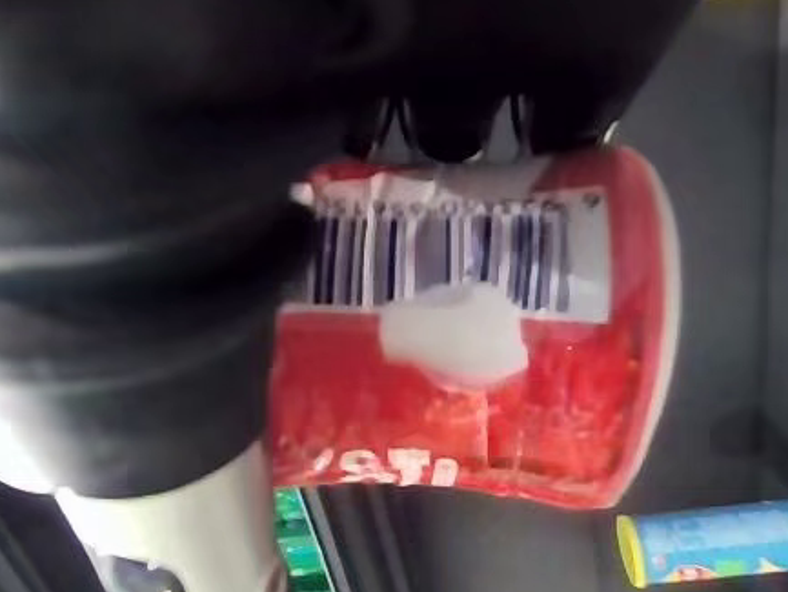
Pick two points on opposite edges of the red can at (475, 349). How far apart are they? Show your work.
Physical size ≈ 5.2 cm
Edges: (465, 487), (489, 167)
Size in the image = √((489 - 465)² + (487 - 167)²) = 321 px
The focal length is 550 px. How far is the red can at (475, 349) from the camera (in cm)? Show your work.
Distance = focal length · physical size / size in the image = 550 · 5.2 / 321 = 8.9 cm
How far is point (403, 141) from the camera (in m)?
0.111
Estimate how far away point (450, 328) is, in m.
0.085
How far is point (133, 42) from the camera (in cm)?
4.2
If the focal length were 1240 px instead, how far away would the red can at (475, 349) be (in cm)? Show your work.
Distance = focal length · physical size / size in the image = 1240 · 5.2 / 321 = 20.1 cm
